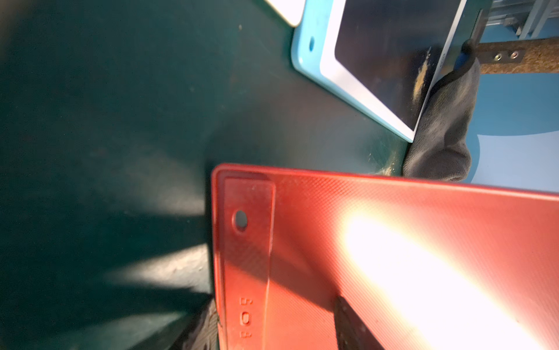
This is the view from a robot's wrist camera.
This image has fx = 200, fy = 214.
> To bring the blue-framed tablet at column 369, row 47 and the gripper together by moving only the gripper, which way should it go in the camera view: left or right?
right
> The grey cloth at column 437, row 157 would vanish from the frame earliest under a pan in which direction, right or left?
left
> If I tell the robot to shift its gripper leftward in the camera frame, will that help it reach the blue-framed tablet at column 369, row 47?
no
